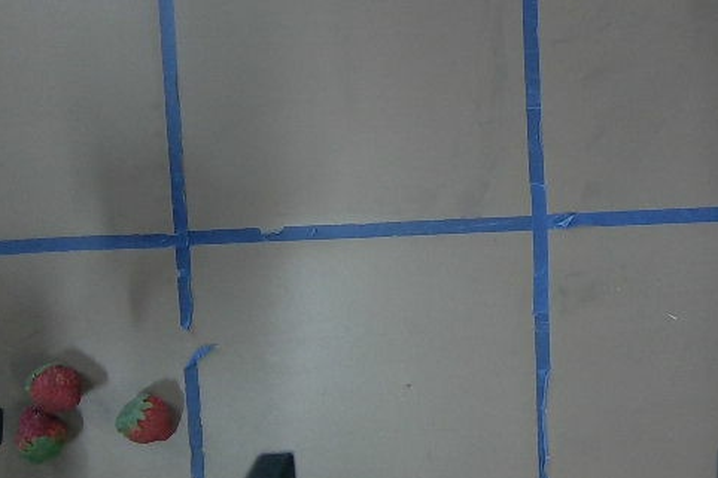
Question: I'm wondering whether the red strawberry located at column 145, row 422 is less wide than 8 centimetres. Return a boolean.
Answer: True

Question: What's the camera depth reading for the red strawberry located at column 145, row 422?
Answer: 45.6 centimetres.

